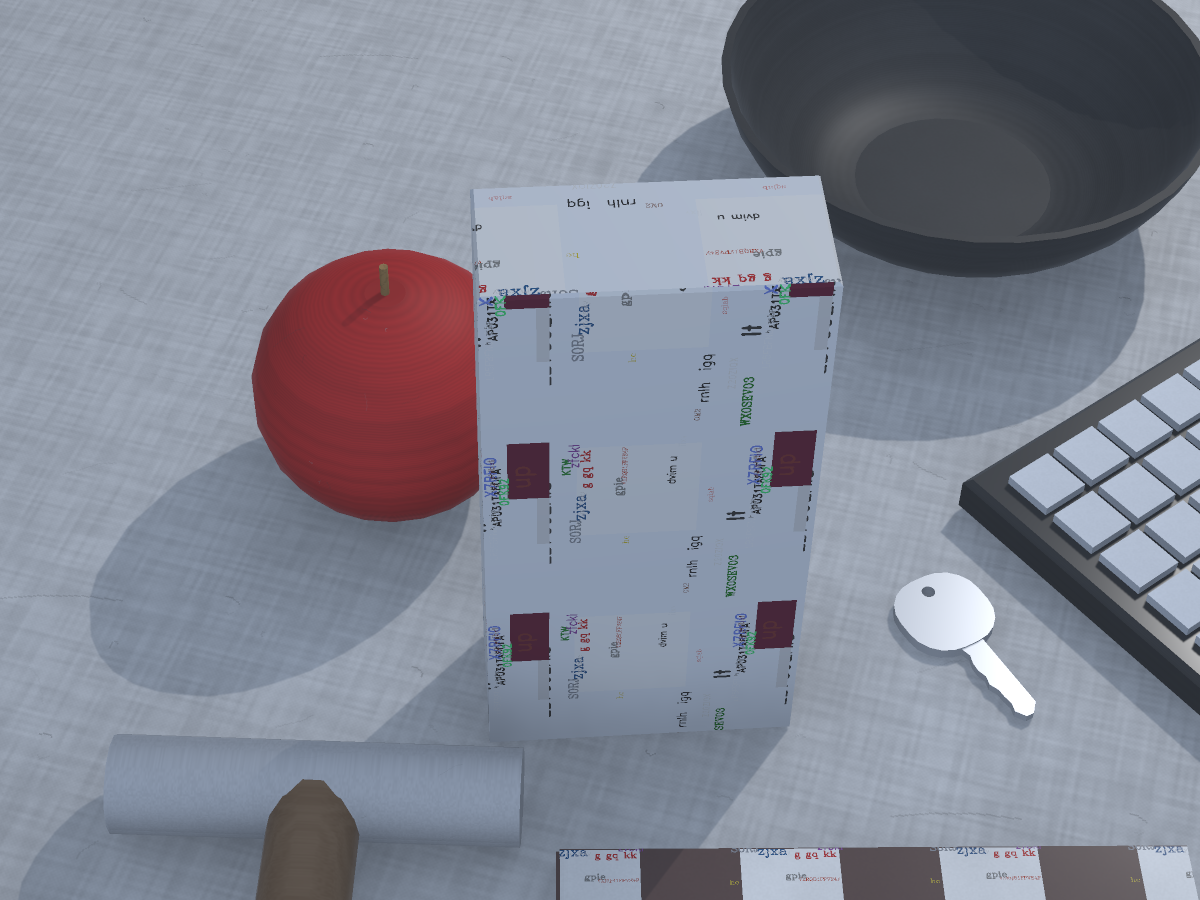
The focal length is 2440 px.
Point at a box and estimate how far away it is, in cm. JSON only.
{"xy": [649, 449], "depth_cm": 60.0}
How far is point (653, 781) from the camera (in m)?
0.677
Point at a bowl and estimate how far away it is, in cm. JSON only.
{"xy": [971, 121], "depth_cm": 86.7}
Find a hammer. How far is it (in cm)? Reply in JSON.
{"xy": [313, 800], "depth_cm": 64.0}
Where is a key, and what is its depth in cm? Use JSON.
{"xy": [958, 632], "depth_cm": 71.0}
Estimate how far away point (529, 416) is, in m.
0.588
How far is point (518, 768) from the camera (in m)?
0.647
